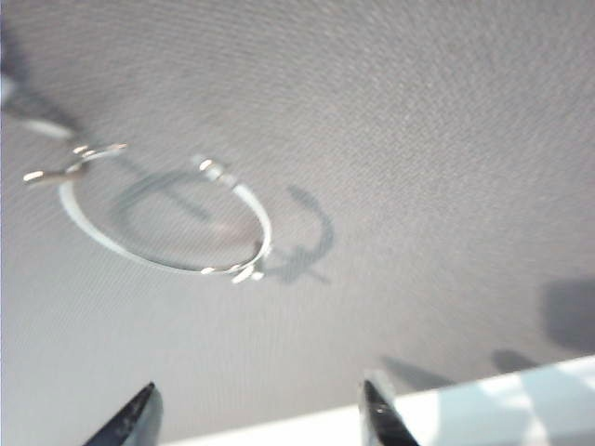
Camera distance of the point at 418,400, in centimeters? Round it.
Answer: 25 cm from the camera.
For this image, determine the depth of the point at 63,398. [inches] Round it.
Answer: Roughly 9 in.
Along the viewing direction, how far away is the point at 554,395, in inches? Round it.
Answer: It's roughly 8 in from the lens.
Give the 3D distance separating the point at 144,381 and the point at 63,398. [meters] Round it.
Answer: Approximately 0.05 m.
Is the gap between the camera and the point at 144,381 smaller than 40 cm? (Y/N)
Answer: Y
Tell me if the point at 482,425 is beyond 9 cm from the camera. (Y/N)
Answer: Y
